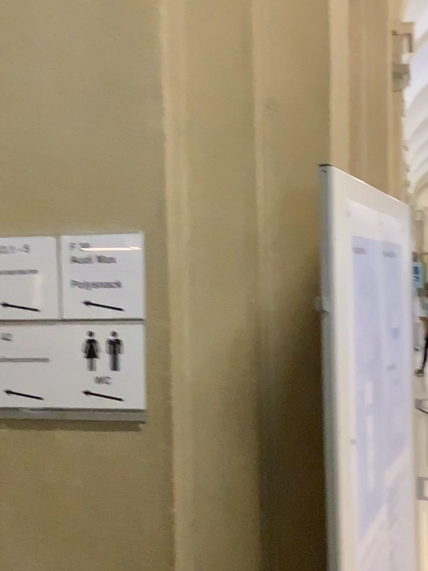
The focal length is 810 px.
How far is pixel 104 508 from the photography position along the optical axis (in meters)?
1.96

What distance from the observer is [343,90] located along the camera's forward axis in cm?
228

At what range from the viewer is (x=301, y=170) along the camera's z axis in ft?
7.11

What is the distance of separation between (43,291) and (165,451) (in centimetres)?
49

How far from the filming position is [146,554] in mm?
1935

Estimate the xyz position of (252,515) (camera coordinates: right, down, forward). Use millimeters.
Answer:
(101, 599, 2083)

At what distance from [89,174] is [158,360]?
0.48m

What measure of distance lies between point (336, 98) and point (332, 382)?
0.89 metres

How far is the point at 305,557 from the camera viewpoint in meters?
2.19

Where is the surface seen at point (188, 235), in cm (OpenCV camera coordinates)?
(-6, -12, 200)

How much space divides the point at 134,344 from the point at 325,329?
0.48m

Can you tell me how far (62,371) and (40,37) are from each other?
810mm

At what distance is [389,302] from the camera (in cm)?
232

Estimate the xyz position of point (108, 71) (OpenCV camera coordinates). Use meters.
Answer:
(-0.25, -0.51, 1.94)

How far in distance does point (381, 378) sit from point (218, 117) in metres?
0.83

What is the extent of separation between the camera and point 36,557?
6.59ft

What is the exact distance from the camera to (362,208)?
82.8 inches

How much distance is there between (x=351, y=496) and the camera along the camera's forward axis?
1.75m
